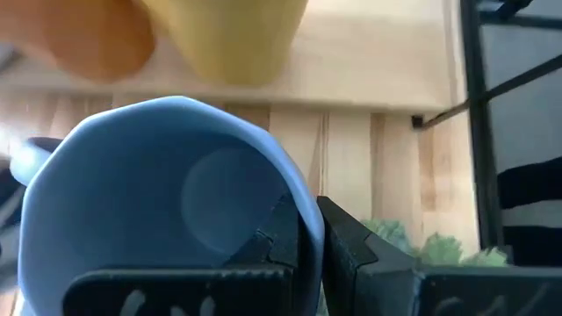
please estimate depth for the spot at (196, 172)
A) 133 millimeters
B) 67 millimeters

A

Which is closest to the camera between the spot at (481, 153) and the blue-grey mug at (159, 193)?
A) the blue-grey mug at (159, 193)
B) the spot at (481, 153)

A

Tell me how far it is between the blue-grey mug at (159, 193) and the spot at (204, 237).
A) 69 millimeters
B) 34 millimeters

B

